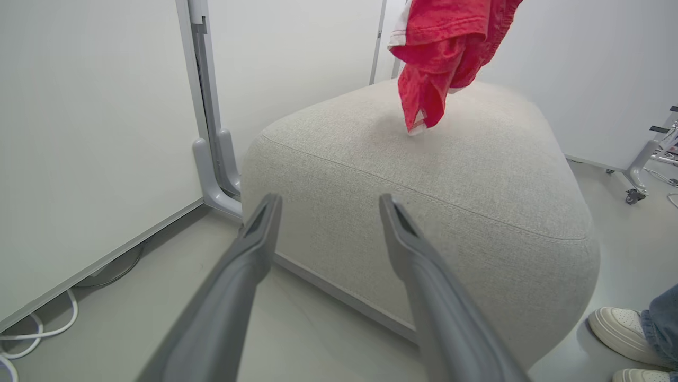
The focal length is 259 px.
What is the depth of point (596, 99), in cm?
107.2
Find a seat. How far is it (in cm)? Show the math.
Position in the image: (424, 174)
Opposite edges: (242, 160), (599, 249)
Size in the image = √((599 − 242)² + (249 − 160)²) = 368 px
Real size ≈ 52.9 cm
Depth = focal length × real size / size in the image = 259 × 52.9 / 368 = 37.2 cm
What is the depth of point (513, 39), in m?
1.085
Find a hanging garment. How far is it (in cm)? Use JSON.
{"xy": [445, 53], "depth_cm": 30.4}
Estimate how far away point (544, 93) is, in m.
1.135
